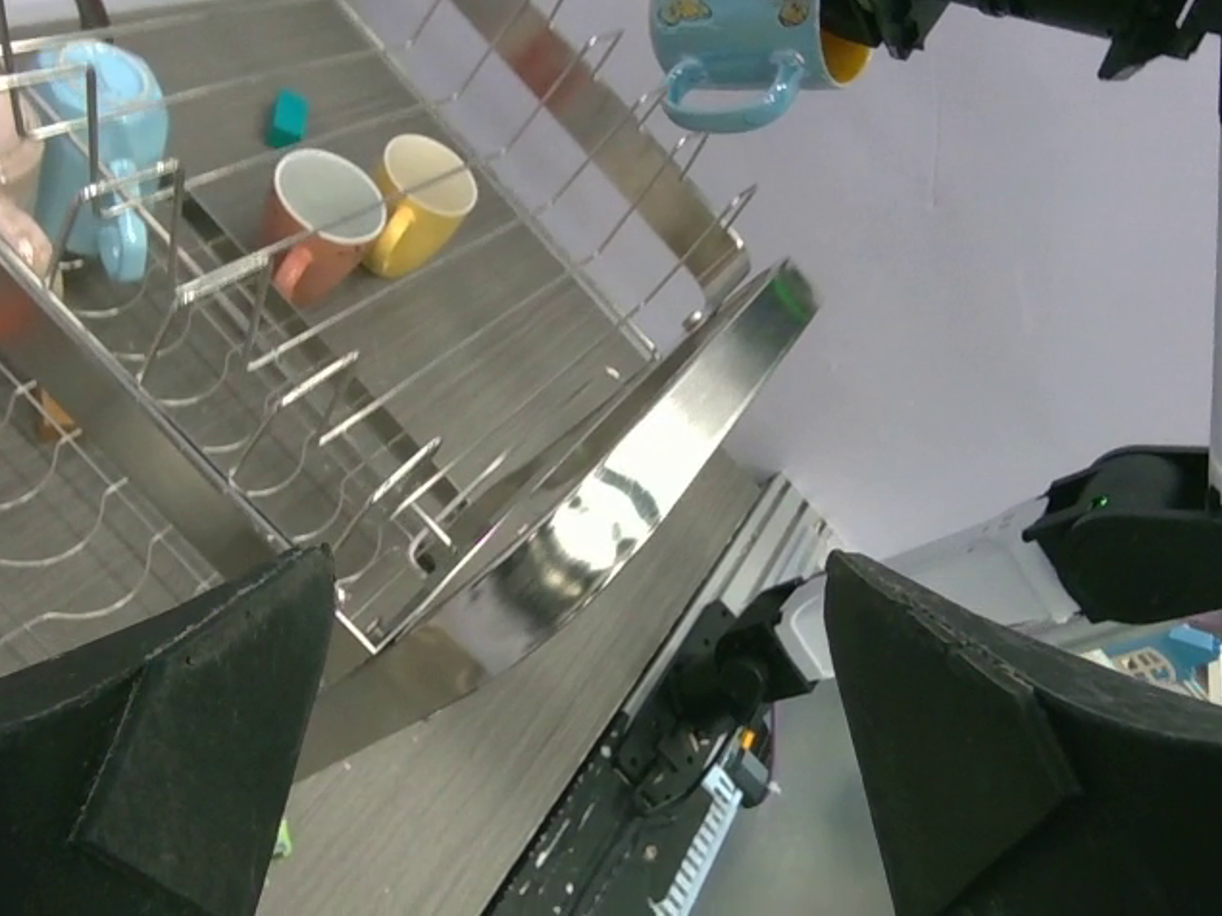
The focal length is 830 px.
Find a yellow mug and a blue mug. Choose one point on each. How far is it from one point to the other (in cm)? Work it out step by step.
Yellow mug: pixel (424, 176), depth ~ 68.8 cm
Blue mug: pixel (741, 41), depth ~ 46.9 cm
Difference in the image plane ~ 22.3 cm
Depth difference = 68.8 - 46.9 = 21.9 cm
Distance = sqrt(difference in the image plane**2 + depth difference**2) = sqrt(22.3**2 + 21.9**2) = 31.3 cm
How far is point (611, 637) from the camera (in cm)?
69.4
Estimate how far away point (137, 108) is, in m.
0.46
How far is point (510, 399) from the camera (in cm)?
75.3
